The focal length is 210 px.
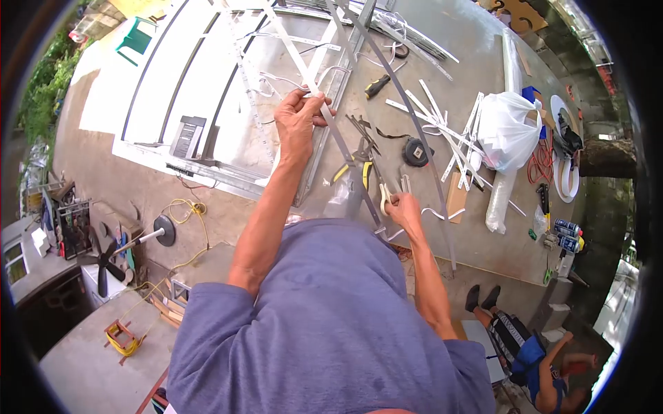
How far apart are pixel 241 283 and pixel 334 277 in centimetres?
14.8

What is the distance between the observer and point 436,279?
0.402 metres

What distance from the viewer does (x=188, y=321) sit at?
201mm

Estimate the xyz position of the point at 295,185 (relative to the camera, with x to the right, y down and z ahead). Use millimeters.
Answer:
(-53, -49, 359)

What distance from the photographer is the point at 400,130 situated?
0.557m

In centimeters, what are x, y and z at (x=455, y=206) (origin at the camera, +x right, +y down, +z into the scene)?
(40.1, -2.2, 57.4)

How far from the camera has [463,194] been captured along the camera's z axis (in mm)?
562

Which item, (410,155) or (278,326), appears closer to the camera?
(278,326)

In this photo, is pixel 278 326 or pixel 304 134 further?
pixel 304 134

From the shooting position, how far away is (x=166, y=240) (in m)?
1.393

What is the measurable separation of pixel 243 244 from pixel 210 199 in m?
1.245

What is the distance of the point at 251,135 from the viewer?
1.824ft

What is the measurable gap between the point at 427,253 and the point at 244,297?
0.374m

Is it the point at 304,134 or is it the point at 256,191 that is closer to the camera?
the point at 304,134

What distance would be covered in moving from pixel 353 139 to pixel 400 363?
1.768 ft

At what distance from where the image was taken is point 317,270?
0.324 m

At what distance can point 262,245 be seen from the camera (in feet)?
1.141

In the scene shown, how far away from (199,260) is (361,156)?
1296 millimetres

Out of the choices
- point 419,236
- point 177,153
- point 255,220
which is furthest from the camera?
point 177,153

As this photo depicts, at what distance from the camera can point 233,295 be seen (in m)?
0.261

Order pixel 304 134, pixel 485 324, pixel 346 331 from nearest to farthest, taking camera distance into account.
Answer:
1. pixel 346 331
2. pixel 304 134
3. pixel 485 324

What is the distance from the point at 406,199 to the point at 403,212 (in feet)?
0.140

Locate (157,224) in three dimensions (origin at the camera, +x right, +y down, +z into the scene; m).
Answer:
(-1.428, 0.092, 1.374)
